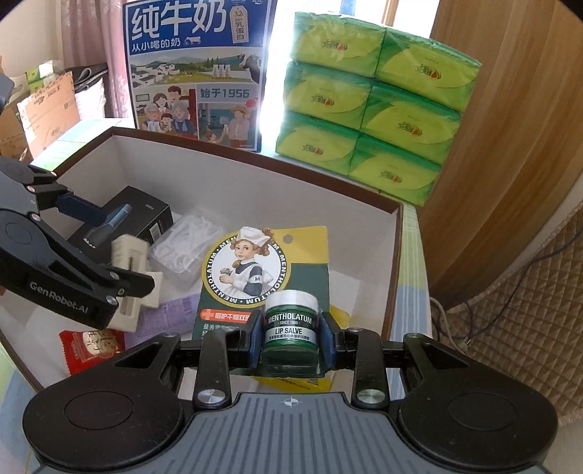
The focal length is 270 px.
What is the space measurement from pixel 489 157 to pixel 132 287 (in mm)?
621

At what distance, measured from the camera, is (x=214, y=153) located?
24.9 centimetres

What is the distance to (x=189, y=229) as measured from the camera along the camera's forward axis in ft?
0.965

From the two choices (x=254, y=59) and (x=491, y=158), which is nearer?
(x=254, y=59)

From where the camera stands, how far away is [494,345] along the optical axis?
53.8 centimetres

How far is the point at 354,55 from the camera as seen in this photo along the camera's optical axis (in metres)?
0.296

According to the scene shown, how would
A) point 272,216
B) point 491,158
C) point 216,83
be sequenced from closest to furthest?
point 272,216, point 216,83, point 491,158

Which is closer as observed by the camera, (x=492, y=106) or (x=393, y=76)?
(x=393, y=76)

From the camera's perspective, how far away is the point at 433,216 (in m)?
0.578

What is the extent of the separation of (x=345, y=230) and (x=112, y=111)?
1697 millimetres

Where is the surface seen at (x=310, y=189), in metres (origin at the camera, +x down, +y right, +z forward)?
(-0.056, 0.018, 0.241)

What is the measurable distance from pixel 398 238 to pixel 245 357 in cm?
15.3

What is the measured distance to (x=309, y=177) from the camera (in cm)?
23.5

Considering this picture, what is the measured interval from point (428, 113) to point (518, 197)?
39.8cm

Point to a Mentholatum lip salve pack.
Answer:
[272,288]

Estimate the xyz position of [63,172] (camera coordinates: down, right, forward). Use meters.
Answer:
(-0.089, -0.254, 0.216)

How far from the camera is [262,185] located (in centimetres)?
25.7

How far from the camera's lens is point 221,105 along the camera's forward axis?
377 millimetres
